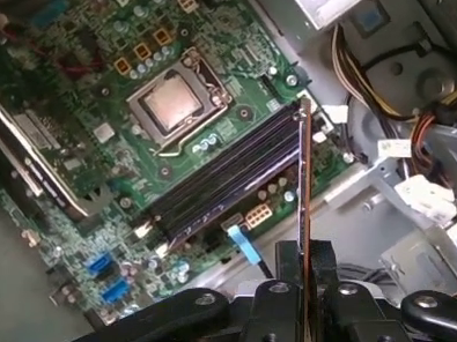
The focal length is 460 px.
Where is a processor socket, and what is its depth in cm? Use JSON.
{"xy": [185, 98], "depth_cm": 34.1}
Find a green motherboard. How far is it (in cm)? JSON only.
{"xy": [146, 69], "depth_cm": 34.3}
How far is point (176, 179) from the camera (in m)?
0.350
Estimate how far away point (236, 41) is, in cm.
34.2
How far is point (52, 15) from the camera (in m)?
0.340
